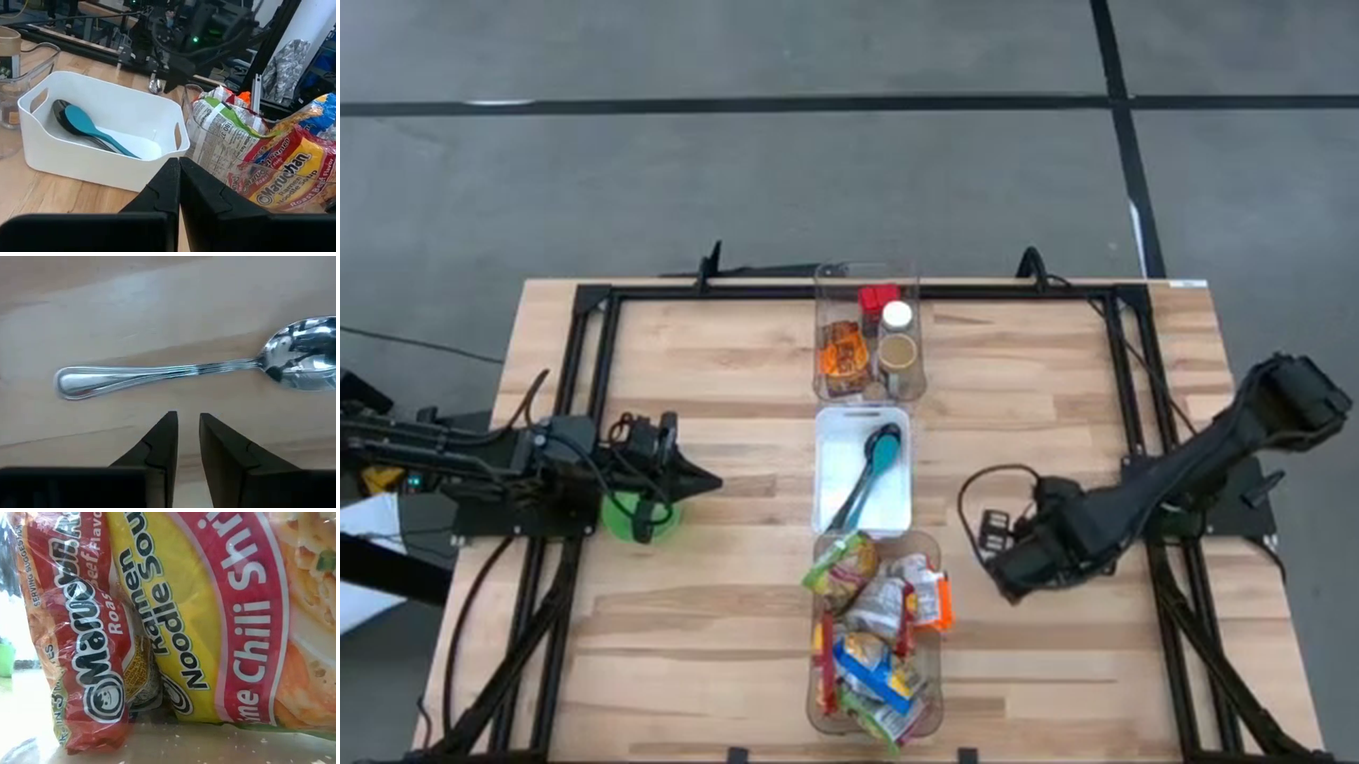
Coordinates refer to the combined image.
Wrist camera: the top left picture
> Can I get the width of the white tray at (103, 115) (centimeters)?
19.2 cm.
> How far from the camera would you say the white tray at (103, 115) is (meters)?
0.386 m.
